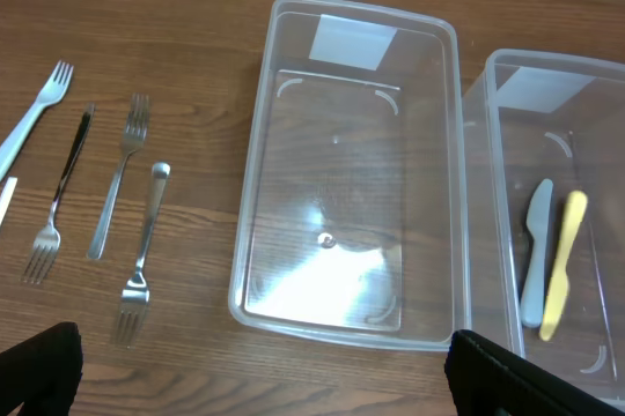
[INFO] the light blue knife at x=535, y=253 side-to-side offset: Right: 28.7 cm
[INFO] lateral correction for the yellow knife at x=561, y=260: Right: 31.6 cm
